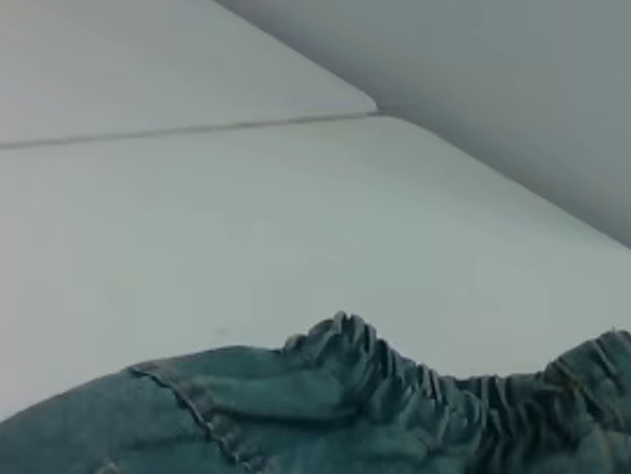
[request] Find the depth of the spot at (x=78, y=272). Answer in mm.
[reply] 540 mm
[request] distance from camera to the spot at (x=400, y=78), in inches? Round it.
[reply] 38 in
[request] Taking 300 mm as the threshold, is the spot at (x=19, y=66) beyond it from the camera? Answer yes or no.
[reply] Yes
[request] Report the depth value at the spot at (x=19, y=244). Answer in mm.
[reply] 540 mm
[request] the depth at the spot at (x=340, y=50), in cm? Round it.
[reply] 97 cm
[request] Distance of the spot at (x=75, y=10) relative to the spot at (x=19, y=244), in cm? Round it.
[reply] 34 cm
